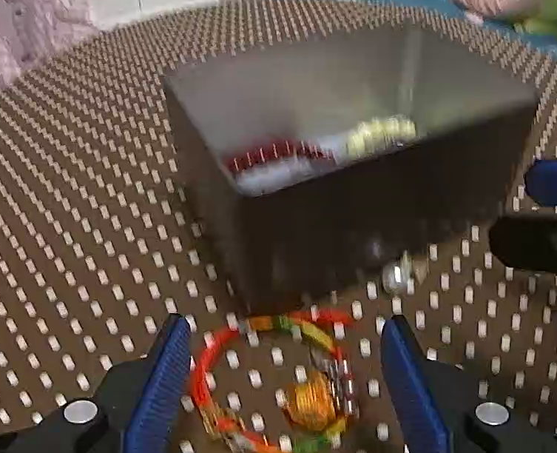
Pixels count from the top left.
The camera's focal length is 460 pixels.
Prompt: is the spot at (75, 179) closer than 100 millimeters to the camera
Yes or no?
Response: No

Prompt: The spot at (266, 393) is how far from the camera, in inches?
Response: ~6.0 inches

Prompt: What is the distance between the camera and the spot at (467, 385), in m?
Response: ~0.084 meters

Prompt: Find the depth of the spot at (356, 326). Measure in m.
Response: ~0.171 meters

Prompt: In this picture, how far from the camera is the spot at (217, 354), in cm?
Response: ~16.4 centimeters

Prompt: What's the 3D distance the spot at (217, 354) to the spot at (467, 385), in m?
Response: ~0.102 meters

